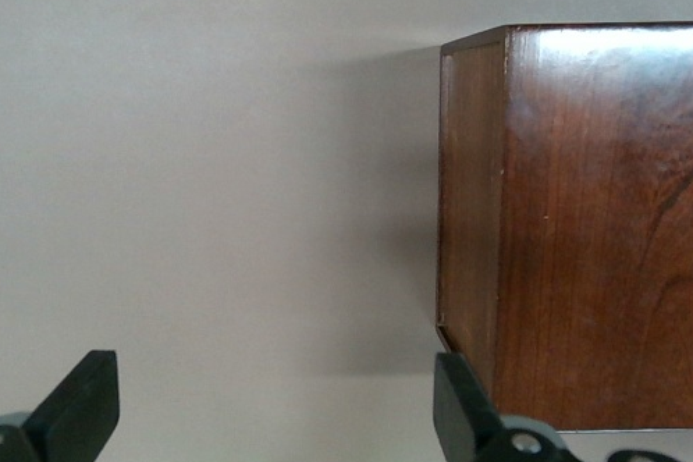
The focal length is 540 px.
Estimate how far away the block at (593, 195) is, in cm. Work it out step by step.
Actual span ~ 33.7 cm
Opposite edges: (593, 24), (593, 427)
Span in pixels = 427 - 24 = 403 px
Depth = focal length * actual span / span in pixels = 540 * 33.7 / 403 = 45.2 cm
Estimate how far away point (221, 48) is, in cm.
61.8
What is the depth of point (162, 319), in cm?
67.1
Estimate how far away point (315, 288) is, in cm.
66.4
